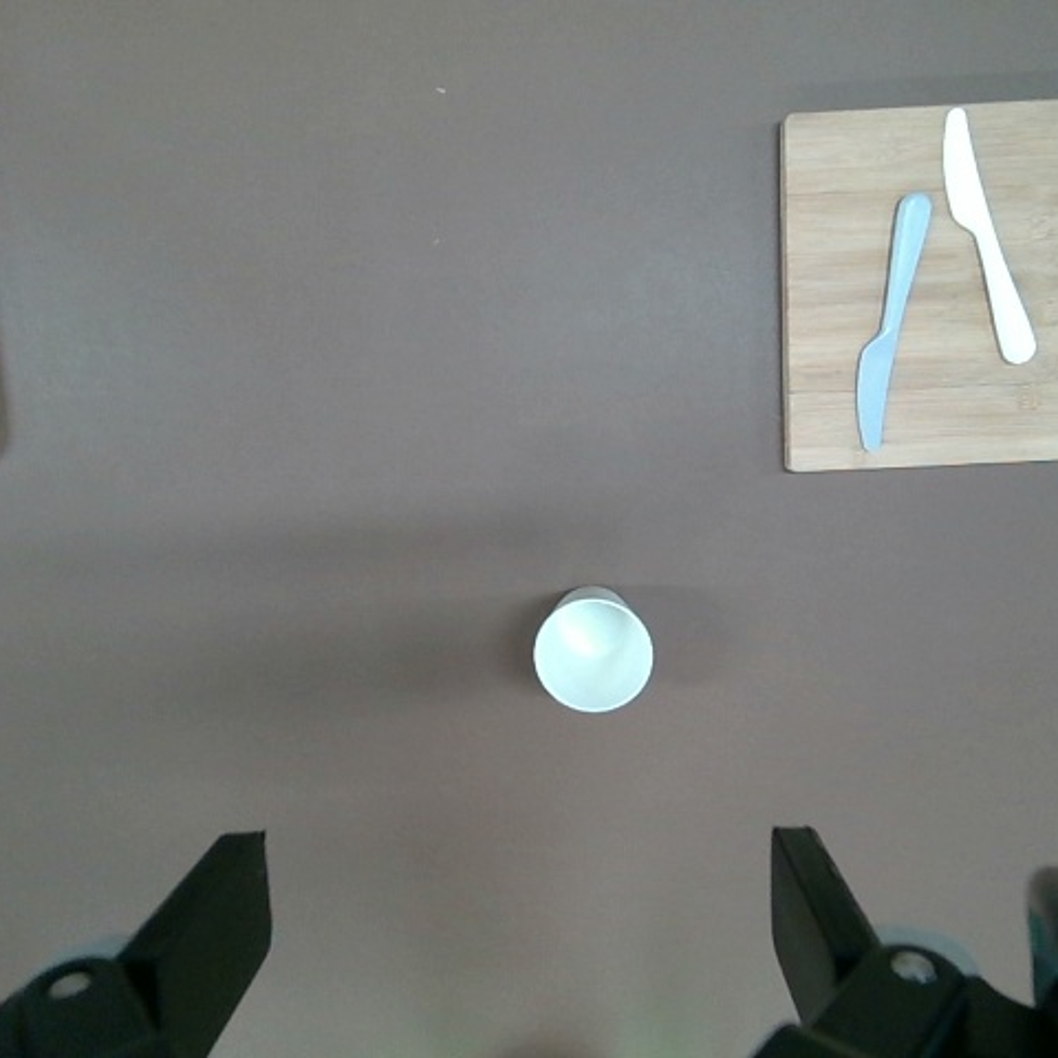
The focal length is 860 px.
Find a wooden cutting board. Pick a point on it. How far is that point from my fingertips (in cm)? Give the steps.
Where the fingertips would meet: pixel (519, 843), depth ≈ 16.4 cm
Wooden cutting board: pixel (1023, 285), depth ≈ 58.8 cm
Forward = object depth − fingertip depth = 58.8 − 16.4 = 42.4 cm
Right of the fingertips ≈ 32.2 cm
Down from the fingertips ≈ -23.2 cm
Distance = √(forward² + right² + down²) = √(42.4² + 32.2² + (-23.2)²) = 58.1 cm
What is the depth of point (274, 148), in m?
0.584
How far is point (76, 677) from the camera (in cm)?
64.5
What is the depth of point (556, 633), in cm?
56.3
